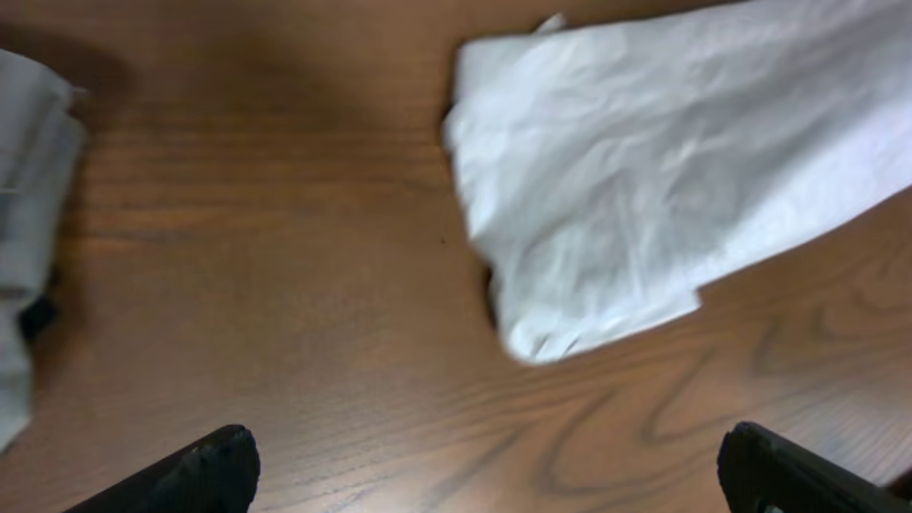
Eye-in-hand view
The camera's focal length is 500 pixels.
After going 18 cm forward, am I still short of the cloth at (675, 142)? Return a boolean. true
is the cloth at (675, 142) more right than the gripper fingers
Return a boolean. true
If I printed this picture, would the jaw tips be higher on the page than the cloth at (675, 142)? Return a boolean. false
